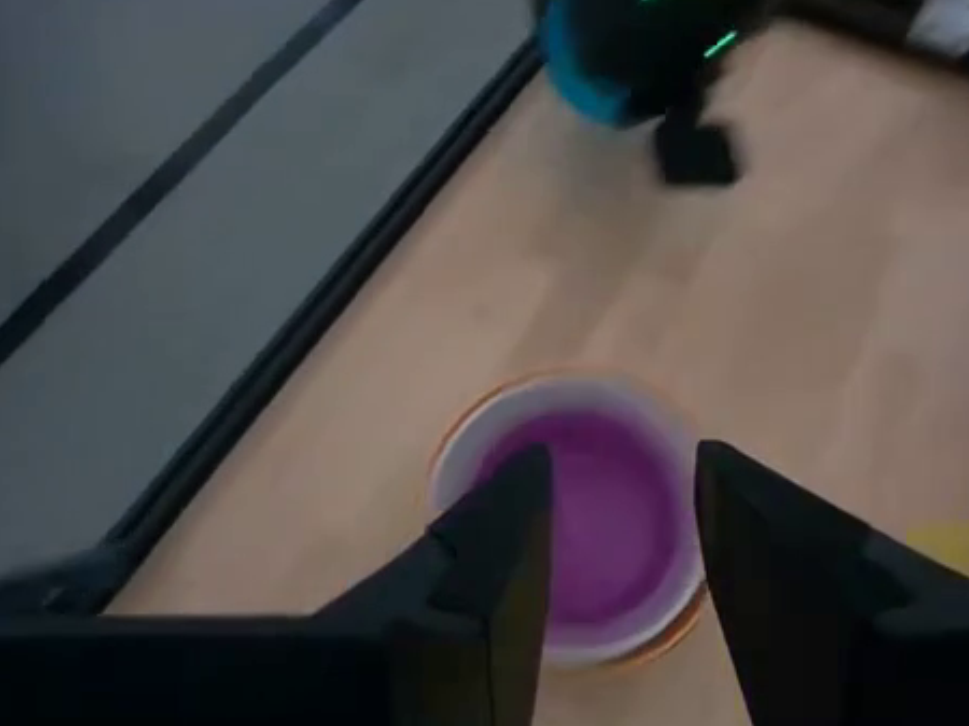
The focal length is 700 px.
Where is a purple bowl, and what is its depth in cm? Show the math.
Position in the image: (588, 524)
Edges: (502, 391), (676, 618)
Span in the image = sqrt((676 - 502)^2 + (618 - 391)^2) = 286 px
Real span ≈ 15.3 cm
Depth = focal length * real span / span in the image = 700 * 15.3 / 286 = 37.4 cm
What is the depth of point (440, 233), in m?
0.552
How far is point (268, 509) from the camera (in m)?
0.449
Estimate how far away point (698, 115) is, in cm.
46.0
